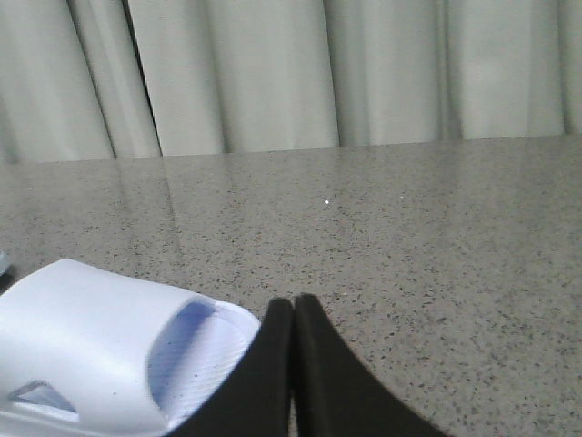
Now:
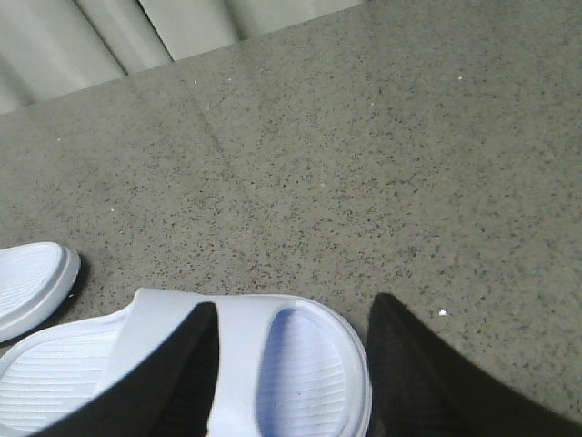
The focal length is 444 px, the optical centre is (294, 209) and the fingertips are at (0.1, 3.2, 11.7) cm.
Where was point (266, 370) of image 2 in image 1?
[169, 357]
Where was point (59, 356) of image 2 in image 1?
out of view
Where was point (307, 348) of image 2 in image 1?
[216, 342]
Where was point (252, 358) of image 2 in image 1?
[151, 332]
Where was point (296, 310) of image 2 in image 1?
[215, 311]
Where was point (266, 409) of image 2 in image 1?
[158, 386]
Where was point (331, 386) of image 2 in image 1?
[231, 368]
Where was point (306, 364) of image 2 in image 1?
[210, 354]
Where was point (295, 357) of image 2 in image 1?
[201, 349]
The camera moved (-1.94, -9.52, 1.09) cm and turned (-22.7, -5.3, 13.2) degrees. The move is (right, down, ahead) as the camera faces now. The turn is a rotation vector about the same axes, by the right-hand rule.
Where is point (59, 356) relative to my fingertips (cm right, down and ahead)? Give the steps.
Match in image 1: out of view, so can't triangulate
Estimated depth ≈ 28.4 cm
Right of the camera ≈ -14.8 cm
Down from the camera ≈ 9.3 cm
Offset = (right, down, depth) - fingertips = (-14.8, 9.3, 28.4) - (0.1, 3.2, 11.7) = (-14.9, 6.1, 16.7) cm
If I closed now, would that point be between the fingertips? no
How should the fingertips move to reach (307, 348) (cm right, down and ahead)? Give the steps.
Match in image 1: (216, 342)
Lens distortion: small
Corrected for the turn = (216, 342) rotated by (22.7, 5.3, -13.2) degrees = (271, 172)
Parallax in y = 172 - 348 = -176 px
Pixels from centre = 172 - 209 = -37 px
Depth = (focal length · move down - pixels from centre · move ahead) / parallax = (444 · (-9.52) - (-37) · 1.09) / (-176) = (-4226.88 - (-40.33)) / (-176) = -4186.55 / (-176) = 23.8 cm
Right of the camera = (x - centre x) · depth / focal length = (307 - 294) · 23.8 / 444 = 0.7 cm
Down from the camera = (y - centre y) · depth / focal length = (348 - 209) · 23.8 / 444 = 7.5 cm
Offset = (right, down, depth) - fingertips = (0.7, 7.5, 23.8) - (0.1, 3.2, 11.7) = (0.6, 4.3, 12.1) cm
If I closed now, would that point be between the fingertips? no
